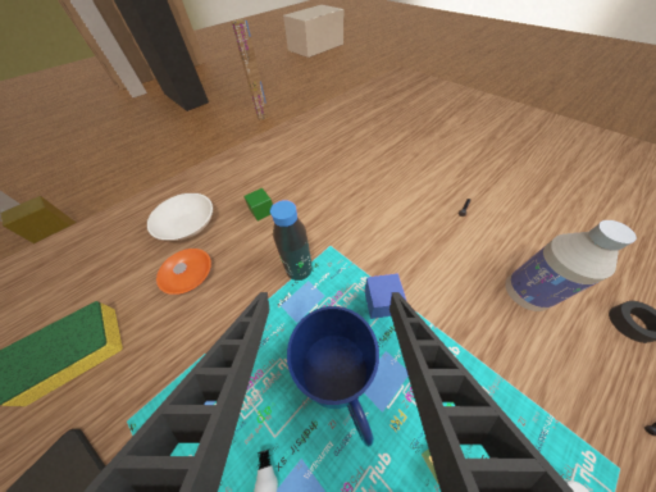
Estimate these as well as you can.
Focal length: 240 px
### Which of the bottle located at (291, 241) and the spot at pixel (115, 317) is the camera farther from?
The spot at pixel (115, 317)

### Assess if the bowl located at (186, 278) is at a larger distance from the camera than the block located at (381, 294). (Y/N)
Y

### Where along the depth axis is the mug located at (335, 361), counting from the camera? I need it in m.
~0.312m

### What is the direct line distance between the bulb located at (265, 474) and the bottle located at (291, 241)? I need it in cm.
~24.2cm

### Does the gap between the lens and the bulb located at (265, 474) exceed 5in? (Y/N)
Y

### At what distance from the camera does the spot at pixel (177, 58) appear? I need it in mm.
~1780mm

